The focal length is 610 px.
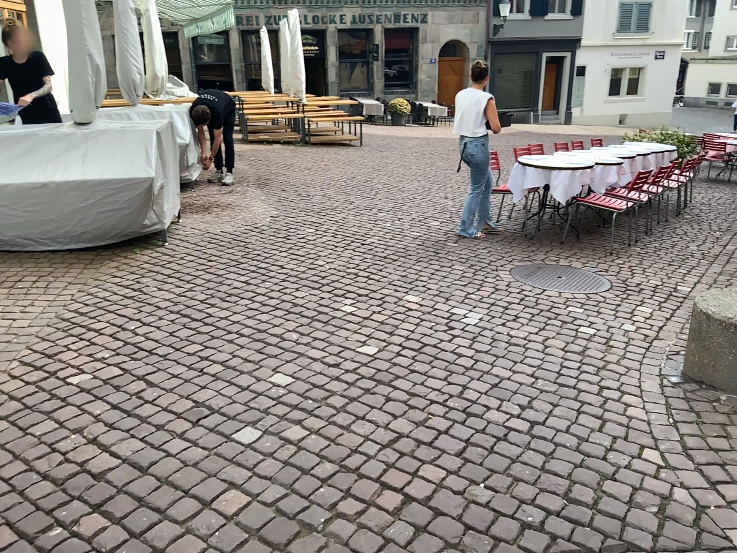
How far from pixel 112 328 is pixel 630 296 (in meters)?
3.55

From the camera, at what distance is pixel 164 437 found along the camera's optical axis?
2422 mm

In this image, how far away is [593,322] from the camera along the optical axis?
3947mm

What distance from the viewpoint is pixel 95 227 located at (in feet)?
15.7

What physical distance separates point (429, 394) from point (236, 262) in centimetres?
239

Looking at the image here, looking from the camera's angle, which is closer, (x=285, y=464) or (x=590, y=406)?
(x=285, y=464)

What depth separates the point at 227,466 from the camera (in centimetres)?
226

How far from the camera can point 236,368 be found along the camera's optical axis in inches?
119

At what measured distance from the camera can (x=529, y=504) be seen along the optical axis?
213 centimetres

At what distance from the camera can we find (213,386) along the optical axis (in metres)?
2.85

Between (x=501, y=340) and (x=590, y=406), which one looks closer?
(x=590, y=406)

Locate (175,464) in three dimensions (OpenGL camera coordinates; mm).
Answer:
(-688, -689, -2264)

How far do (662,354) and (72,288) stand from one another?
371 cm

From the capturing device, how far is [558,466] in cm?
235

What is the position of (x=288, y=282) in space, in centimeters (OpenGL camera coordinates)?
(-53, -4, -437)

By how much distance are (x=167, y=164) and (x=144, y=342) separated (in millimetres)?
2116

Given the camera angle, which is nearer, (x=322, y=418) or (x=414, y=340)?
(x=322, y=418)

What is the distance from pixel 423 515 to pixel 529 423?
0.82 meters

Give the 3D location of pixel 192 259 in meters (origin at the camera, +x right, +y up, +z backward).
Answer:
(-1.32, 0.14, -4.79)

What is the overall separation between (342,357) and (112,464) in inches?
51.0

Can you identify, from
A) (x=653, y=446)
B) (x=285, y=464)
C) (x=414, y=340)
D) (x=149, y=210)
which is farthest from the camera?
(x=149, y=210)

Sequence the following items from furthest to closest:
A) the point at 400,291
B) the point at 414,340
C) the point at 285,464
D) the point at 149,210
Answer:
the point at 149,210 > the point at 400,291 > the point at 414,340 > the point at 285,464

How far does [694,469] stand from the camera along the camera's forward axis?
2.38 metres
